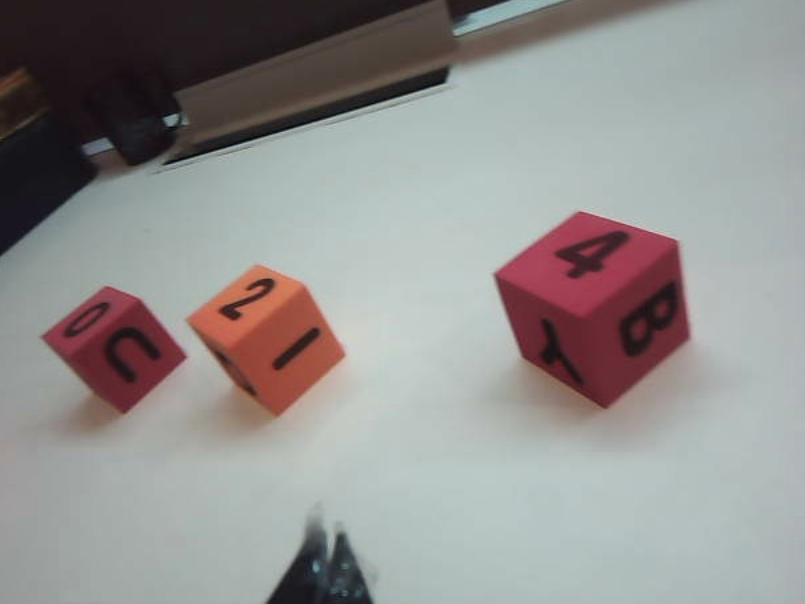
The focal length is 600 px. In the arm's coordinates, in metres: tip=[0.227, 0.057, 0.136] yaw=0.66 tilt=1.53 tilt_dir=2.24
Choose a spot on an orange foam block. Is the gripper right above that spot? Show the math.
Orange foam block: pixel (268, 338)
Spot straight below the gripper: below the image
Gap right in the image ≈ -0.083 m
Gap up in the image ≈ 0.181 m
Image right, in the arm's axes = (cos(yaw), sin(yaw)) = (cos(0.66), sin(0.66)) = (0.790, 0.613)
Image up, in the arm's axes = (-sin(yaw), cos(yaw)) = (-0.613, 0.790)
Move = gap right · image right + gap up · image up = -0.083 · (0.790, 0.613) + 0.181 · (-0.613, 0.790) = (-0.177, 0.092) m
Target = tip + move = (0.227, 0.057) + (-0.177, 0.092) = (0.050, 0.149) m
Distance to move = √((-0.177)² + 0.092²) = 0.199 m
Lined up (within 0.02 m)? 0.199 ≥ 0.02, so no
